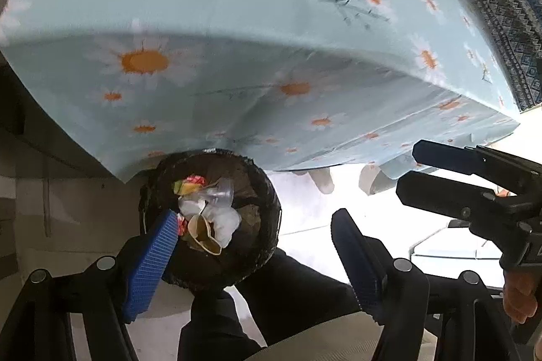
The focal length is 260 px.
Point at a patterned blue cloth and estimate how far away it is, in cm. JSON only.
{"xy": [184, 10], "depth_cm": 10.2}
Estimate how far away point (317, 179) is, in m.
1.139
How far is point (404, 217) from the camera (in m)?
1.303
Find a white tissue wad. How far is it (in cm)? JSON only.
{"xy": [226, 219], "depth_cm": 48.4}
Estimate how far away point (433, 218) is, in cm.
142.1
